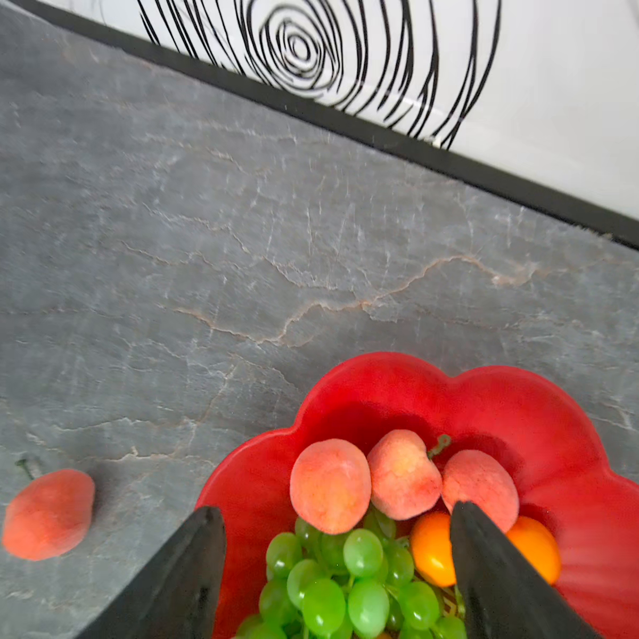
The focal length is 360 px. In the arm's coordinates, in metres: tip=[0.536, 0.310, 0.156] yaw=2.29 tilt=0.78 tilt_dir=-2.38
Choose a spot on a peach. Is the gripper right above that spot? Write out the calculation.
Peach: pixel (330, 475)
Spot straight below the gripper: (339, 485)
Error right in the image ~ -0.004 m
Error up in the image ~ 0.005 m
Image right, in the arm's axes = (cos(yaw), sin(yaw)) = (cos(2.29), sin(2.29)) = (-0.659, 0.752)
Image up, in the arm's axes = (-sin(yaw), cos(yaw)) = (-0.752, -0.659)
Move = error right * image right + error up * image up = -0.004 * (-0.659, 0.752) + 0.005 * (-0.752, -0.659) = (-0.001, -0.006) m
Goal = tip + move = (0.536, 0.310) + (-0.001, -0.006) = (0.535, 0.304) m
Length of the move = sqrt((-0.001)**2 + (-0.006)**2) = 0.006 m
Lined up (within 0.02 m)? 0.006 < 0.02, so yes
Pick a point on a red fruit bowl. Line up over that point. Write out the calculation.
Red fruit bowl: pixel (636, 582)
Spot straight below the gripper: (339, 485)
Error right in the image ~ 0.145 m
Error up in the image ~ -0.044 m
Image right, in the arm's axes = (cos(yaw), sin(yaw)) = (cos(2.29), sin(2.29)) = (-0.659, 0.752)
Image up, in the arm's axes = (-sin(yaw), cos(yaw)) = (-0.752, -0.659)
Move = error right * image right + error up * image up = 0.145 * (-0.659, 0.752) + (-0.044) * (-0.752, -0.659) = (-0.062, 0.138) m
Goal = tip + move = (0.536, 0.310) + (-0.062, 0.138) = (0.474, 0.448) m
Length of the move = sqrt((-0.062)**2 + 0.138**2) = 0.151 m
Lined up before moving (within 0.02 m)? 0.151 >= 0.02, so no
